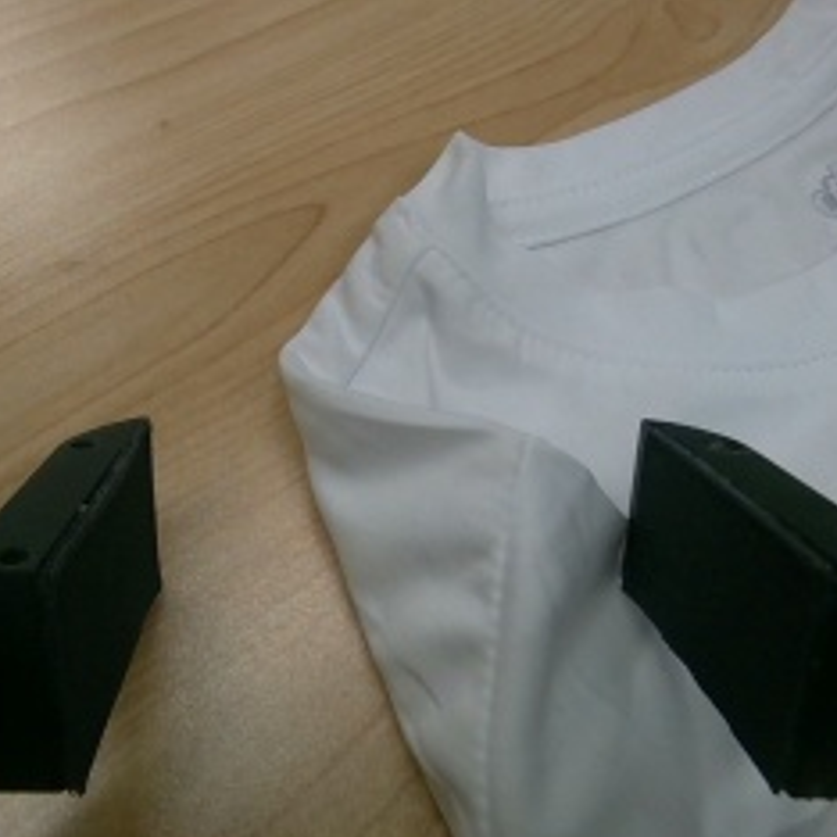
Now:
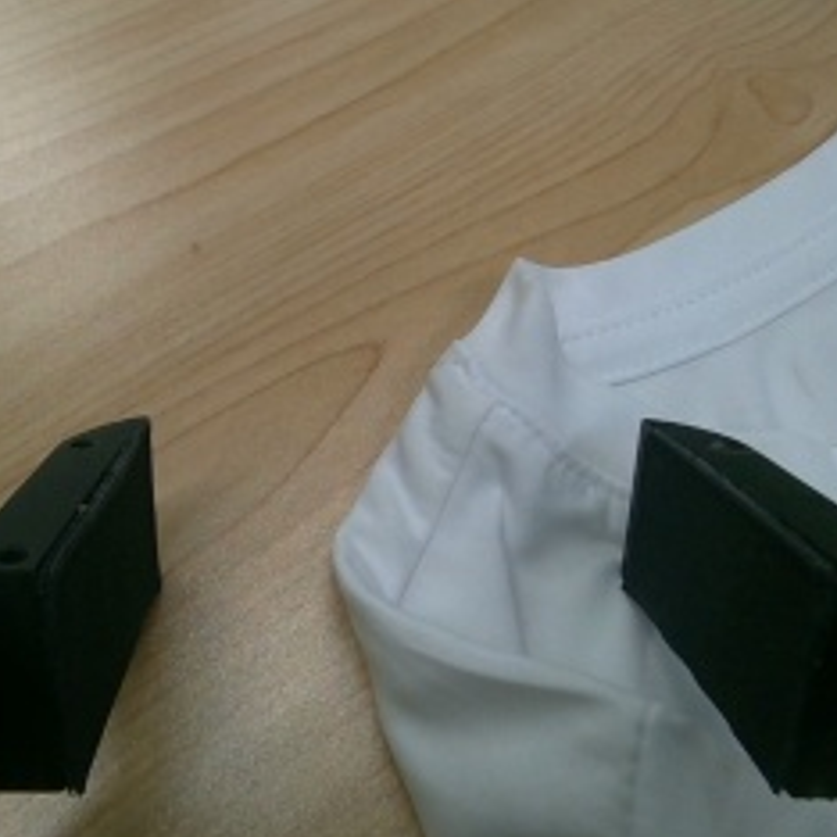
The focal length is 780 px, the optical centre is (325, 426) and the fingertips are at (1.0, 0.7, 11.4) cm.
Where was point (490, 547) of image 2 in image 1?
[418, 369]
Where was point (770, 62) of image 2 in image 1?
out of view
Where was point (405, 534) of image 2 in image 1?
[345, 352]
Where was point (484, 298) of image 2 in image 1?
[422, 168]
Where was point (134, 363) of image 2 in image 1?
[104, 215]
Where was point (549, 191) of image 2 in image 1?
[480, 87]
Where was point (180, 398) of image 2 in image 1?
[145, 243]
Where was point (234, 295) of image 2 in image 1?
[198, 162]
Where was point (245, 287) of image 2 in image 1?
[206, 157]
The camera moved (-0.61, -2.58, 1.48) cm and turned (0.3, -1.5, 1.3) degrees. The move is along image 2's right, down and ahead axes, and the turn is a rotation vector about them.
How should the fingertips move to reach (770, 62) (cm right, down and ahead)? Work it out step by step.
Match in image 1: out of view, so can't triangulate
Depth by eye: about 16.4 cm
Right of the camera: about 9.5 cm
Down from the camera: about -7.8 cm
From the fingertips = (right, down, depth) - fingertips = (9.5, -7.8, 16.4) - (1.0, 0.7, 11.4) = (8.5, -8.5, 5.0) cm
Would the fingertips close on that exact spot? no
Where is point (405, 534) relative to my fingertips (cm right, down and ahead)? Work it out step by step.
Match in image 1: (345, 352)
Lens distortion: small
Without the rotation = (345, 352) rotated by (-0.3, 1.5, -1.3) degrees = (364, 355)
Parallax in y = 355 - 534 = -179 px
Pixels from centre = 355 - 426 = -71 px
Depth = (focal length * move down - pixels from centre * move ahead) / parallax = (780 * (-2.58) - (-71) * 1.48) / (-179) = (-2012.4 - (-105.08)) / (-179) = -1907.32 / (-179) = 10.7 cm
Right of the camera = (x - centre x) * depth / focal length = (405 - 325) * 10.7 / 780 = 1.1 cm
Down from the camera = (y - centre y) * depth / focal length = (534 - 426) * 10.7 / 780 = 1.5 cm
From the fingertips = (right, down, depth) - fingertips = (1.1, 1.5, 10.7) - (1.0, 0.7, 11.4) = (0.1, 0.8, -0.7) cm
Would the fingertips close on that exact spot? yes
